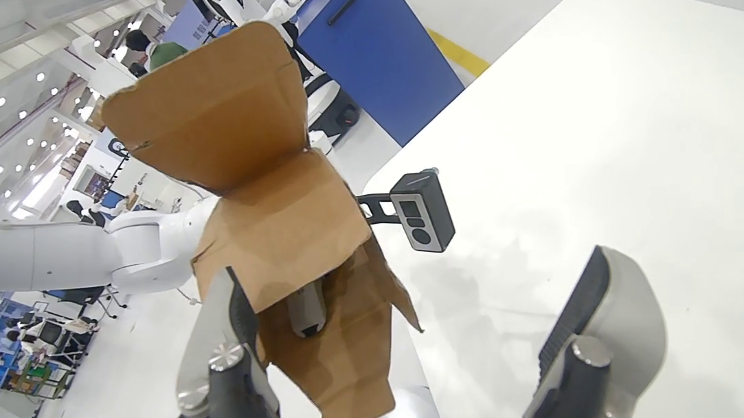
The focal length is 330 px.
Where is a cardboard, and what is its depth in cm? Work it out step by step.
Pixel: (220, 118)
Endpoints: (180, 57), (378, 416)
Size in pixels = √((378 − 180)² + (416 − 57)²) = 410 px
Actual size ≈ 18.7 cm
Distance from the camera = focal length × actual size ÷ size in pixels = 330 × 18.7 ÷ 410 = 15.1 cm
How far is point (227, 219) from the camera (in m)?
0.170
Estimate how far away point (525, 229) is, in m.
0.436
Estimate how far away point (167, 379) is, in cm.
248.2
